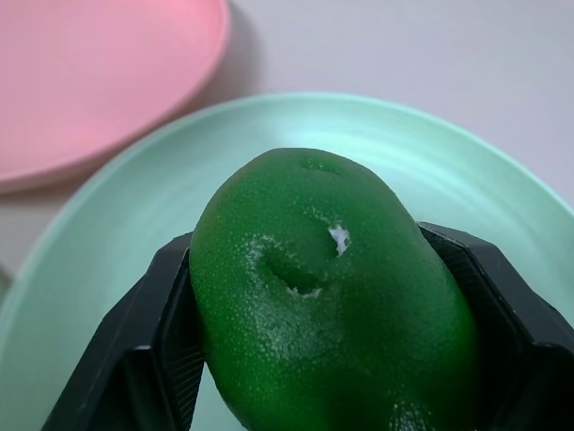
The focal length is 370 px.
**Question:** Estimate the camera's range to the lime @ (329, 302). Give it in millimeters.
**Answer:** 60 mm

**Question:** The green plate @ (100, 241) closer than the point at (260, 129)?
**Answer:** yep

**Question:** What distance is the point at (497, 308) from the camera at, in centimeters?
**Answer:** 6.2 cm

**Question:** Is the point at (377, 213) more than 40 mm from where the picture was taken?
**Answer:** yep

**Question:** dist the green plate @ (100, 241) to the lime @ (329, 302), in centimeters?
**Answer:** 10.5 cm

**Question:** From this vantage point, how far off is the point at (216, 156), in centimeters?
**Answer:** 15.7 cm

